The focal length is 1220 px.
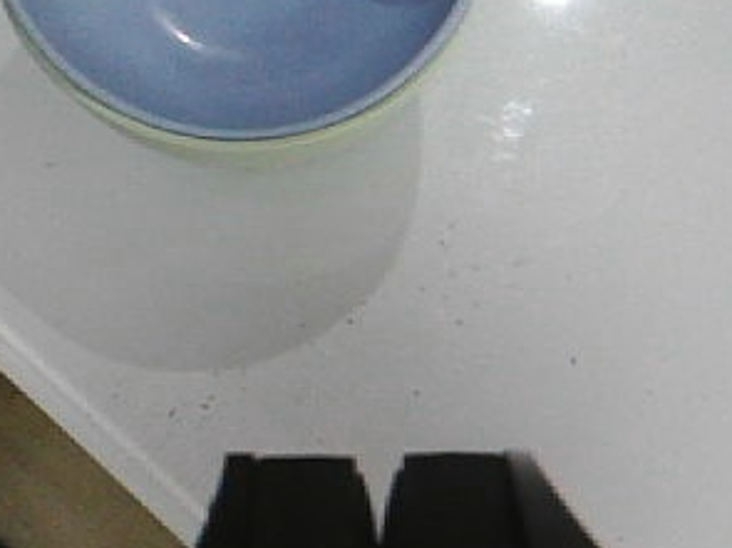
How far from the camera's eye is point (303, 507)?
0.10m

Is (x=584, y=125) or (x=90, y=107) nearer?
(x=90, y=107)

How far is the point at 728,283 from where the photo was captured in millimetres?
367

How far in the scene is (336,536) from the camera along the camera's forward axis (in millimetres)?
100

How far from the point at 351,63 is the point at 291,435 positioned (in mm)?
109

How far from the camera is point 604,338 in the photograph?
0.36 m

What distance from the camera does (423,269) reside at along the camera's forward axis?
36.4 cm

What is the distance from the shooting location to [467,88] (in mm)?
383

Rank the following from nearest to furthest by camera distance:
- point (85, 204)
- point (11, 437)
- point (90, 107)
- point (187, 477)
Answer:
point (90, 107)
point (187, 477)
point (85, 204)
point (11, 437)

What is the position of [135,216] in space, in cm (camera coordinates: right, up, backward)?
(-6.9, 1.7, -36.5)

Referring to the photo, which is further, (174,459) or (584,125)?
(584,125)

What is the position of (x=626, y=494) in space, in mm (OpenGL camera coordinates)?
(73, -62, -347)

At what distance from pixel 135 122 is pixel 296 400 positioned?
9.4cm

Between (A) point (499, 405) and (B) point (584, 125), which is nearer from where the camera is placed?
(A) point (499, 405)

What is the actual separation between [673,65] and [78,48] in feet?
0.61

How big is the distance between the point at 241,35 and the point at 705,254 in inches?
6.07

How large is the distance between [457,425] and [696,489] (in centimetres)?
6.9

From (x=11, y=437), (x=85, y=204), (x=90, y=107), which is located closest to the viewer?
(x=90, y=107)

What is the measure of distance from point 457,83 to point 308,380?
0.11 meters

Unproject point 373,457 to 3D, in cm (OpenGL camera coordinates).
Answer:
(0.2, -5.2, -34.7)

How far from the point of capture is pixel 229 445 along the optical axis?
34.6cm

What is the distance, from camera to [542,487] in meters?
0.11

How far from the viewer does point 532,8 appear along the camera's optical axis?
39.2 cm
